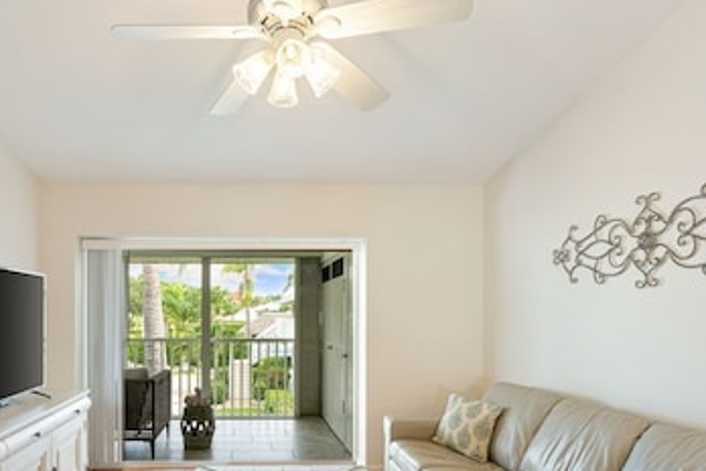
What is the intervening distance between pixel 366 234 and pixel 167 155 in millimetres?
1648

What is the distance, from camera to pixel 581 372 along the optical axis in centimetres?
313

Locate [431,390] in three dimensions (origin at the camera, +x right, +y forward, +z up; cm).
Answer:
(60, 418, -127)

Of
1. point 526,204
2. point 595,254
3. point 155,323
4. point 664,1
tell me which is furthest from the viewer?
point 155,323

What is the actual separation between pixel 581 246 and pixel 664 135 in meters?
0.75

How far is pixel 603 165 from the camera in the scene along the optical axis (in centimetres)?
312

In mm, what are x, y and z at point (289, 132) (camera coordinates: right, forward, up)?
(-451, 3511, 646)

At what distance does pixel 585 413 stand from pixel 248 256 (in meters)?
4.26

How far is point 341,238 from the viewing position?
4.23 meters

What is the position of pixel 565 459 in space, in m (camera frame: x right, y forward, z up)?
(0.97, 2.51, -1.07)

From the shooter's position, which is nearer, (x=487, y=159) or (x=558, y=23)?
(x=558, y=23)

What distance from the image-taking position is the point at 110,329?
12.8 ft

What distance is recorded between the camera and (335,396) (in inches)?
220

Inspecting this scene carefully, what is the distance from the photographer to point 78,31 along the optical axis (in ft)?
7.98

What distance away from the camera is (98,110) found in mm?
3015

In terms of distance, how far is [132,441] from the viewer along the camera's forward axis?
14.8 ft

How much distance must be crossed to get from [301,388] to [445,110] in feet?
13.8

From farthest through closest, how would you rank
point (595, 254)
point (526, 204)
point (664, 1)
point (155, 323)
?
point (155, 323) > point (526, 204) > point (595, 254) > point (664, 1)

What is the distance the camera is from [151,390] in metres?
4.35

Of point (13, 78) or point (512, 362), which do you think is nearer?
point (13, 78)

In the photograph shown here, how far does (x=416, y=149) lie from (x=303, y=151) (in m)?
0.79

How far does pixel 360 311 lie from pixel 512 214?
135 cm

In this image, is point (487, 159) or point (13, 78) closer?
point (13, 78)
